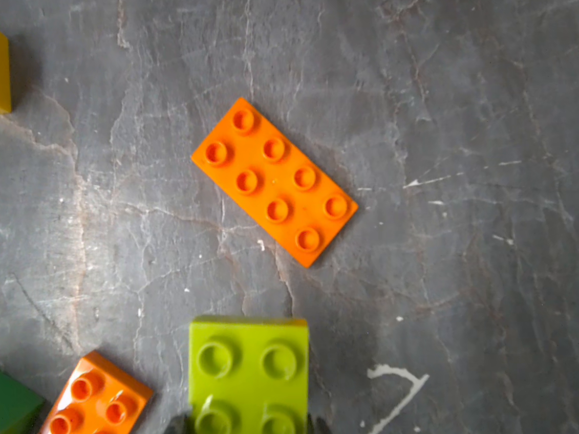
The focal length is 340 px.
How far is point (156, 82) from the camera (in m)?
0.148
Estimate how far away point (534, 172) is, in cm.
14.3
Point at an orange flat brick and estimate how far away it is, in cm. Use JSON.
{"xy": [274, 182], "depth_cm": 13.6}
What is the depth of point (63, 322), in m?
0.148
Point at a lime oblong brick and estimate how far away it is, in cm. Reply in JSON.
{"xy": [248, 370], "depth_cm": 8.6}
